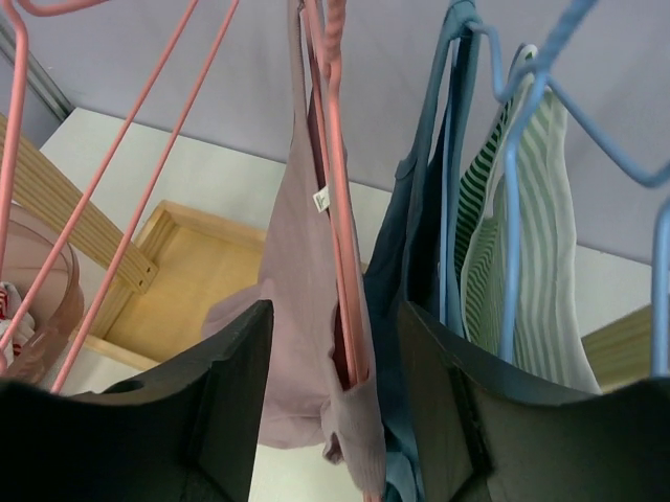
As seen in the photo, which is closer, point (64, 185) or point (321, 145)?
point (321, 145)

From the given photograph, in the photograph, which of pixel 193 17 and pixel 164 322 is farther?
pixel 164 322

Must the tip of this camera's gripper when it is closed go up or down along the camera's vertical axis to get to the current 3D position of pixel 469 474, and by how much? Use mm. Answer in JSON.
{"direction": "down", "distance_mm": 18}

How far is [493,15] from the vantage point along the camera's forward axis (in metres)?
0.395

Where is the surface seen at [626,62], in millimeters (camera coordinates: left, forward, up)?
(-278, 391, 187)

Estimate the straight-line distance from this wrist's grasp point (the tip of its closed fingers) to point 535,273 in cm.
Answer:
13.6

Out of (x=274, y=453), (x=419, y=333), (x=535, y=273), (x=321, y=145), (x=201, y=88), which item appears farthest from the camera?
(x=201, y=88)

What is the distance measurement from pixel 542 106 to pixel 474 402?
241 millimetres

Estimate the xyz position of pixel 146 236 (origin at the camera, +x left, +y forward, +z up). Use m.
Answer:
(0.283, 0.597, 0.027)

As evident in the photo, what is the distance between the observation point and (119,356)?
0.519 meters

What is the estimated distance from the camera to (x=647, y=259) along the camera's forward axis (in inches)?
24.60

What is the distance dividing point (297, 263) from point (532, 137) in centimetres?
26.3

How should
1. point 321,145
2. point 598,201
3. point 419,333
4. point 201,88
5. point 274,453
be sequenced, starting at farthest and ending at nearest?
point 201,88
point 598,201
point 274,453
point 321,145
point 419,333

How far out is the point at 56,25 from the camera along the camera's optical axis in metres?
0.613

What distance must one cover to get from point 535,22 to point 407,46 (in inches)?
5.10

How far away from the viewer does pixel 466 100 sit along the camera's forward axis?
25.8 cm

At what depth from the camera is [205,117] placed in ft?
2.260

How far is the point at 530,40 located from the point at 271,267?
0.375 metres

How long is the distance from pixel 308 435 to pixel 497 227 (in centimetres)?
33.9

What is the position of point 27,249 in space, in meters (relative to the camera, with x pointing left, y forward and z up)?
(0.463, 0.602, 0.009)

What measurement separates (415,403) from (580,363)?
9.6cm

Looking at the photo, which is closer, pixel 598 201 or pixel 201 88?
pixel 598 201

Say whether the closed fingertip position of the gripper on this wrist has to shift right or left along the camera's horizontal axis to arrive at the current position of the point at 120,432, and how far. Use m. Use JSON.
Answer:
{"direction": "left", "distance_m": 0.024}

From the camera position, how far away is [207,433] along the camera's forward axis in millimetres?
75

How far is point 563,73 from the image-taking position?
421 millimetres

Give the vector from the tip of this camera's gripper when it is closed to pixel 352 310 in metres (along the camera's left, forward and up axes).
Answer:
(-0.007, 0.010, -0.002)

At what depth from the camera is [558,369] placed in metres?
0.181
